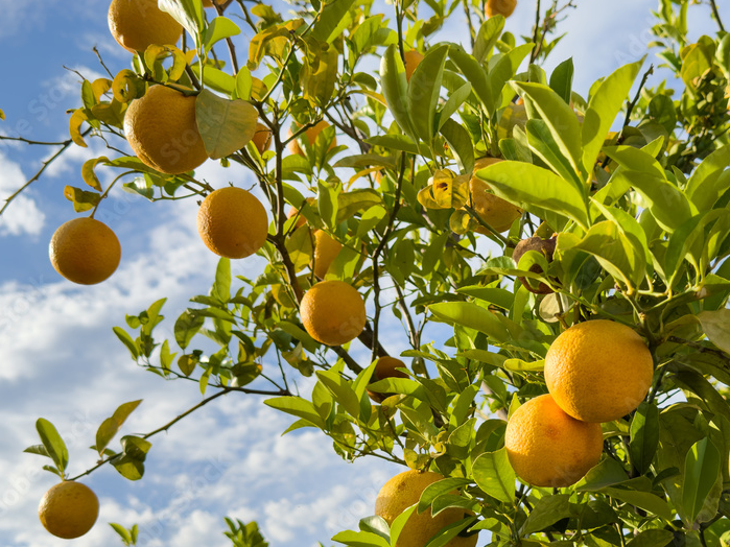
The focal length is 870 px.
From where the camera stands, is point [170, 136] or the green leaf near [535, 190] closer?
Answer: The green leaf near [535, 190]
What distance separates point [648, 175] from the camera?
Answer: About 20.0 in
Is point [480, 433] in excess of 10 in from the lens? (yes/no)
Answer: Yes
